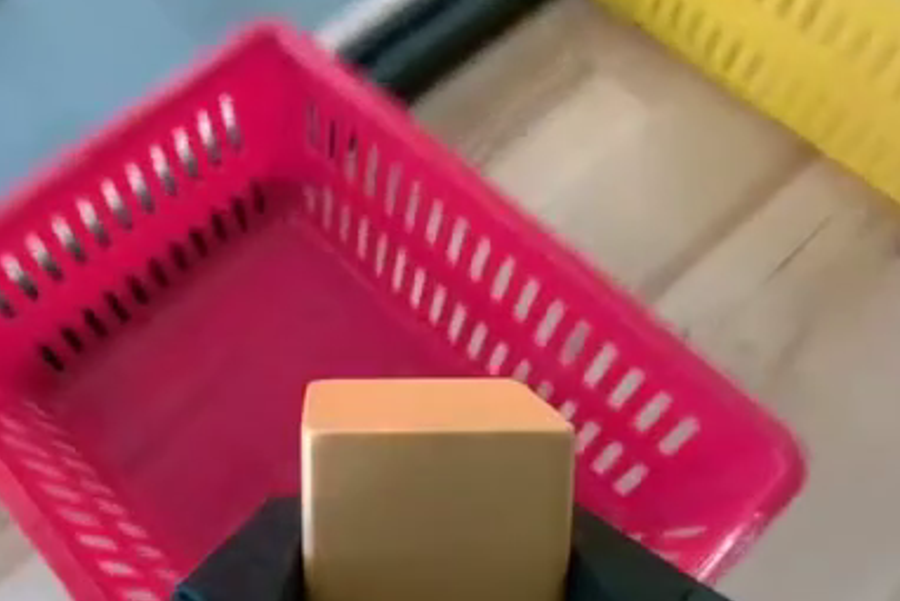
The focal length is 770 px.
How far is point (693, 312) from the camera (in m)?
0.207
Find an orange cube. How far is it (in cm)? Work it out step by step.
Pixel: (434, 531)
Endpoints: (302, 533), (571, 533)
Apparent size = 571 - 302 = 269 px
Real size ~ 2.9 cm
Distance = focal length * real size / apparent size = 770 * 2.9 / 269 = 8.3 cm
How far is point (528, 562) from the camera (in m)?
0.082
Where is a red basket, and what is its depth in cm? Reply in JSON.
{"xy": [133, 253], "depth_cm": 19.4}
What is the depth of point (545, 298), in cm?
16.0
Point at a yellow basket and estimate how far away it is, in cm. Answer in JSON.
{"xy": [846, 76], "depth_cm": 19.8}
